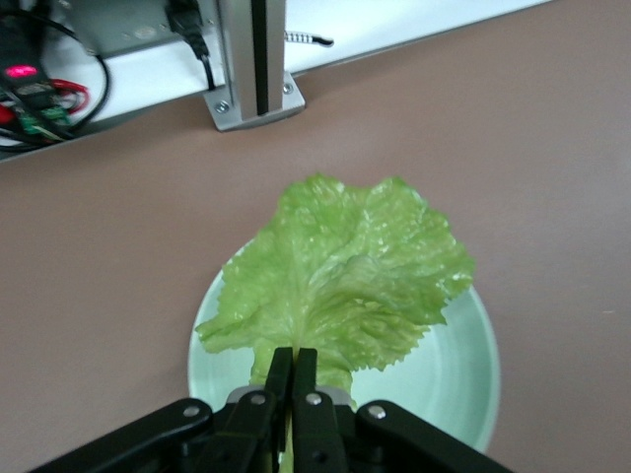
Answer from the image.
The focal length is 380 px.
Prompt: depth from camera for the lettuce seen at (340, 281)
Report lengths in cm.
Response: 16.7

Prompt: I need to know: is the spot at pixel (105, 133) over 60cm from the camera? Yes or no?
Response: no

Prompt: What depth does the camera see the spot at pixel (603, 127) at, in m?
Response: 0.362

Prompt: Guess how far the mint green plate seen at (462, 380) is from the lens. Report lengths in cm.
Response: 25.2

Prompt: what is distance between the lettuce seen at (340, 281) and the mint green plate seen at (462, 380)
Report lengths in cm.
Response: 14.2

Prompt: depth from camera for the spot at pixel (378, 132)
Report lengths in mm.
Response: 334

